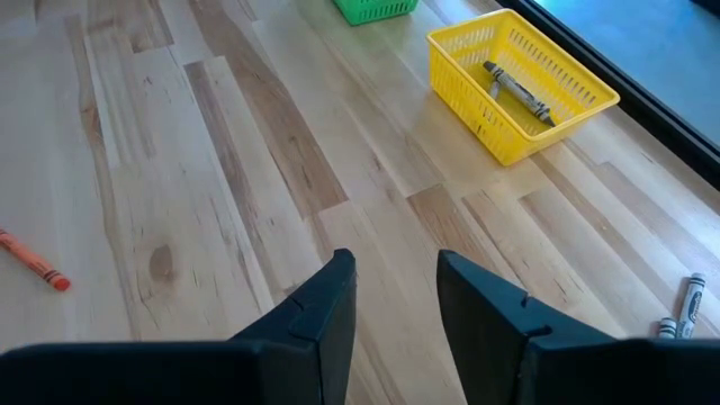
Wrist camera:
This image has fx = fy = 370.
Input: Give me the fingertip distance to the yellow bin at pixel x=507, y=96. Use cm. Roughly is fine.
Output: Around 34cm
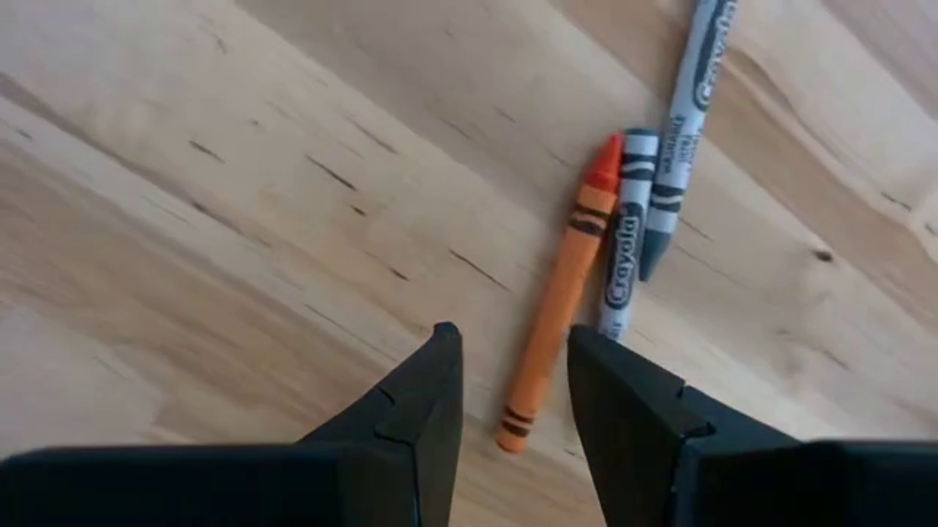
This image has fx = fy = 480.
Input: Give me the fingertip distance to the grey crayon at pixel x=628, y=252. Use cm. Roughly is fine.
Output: Around 4cm
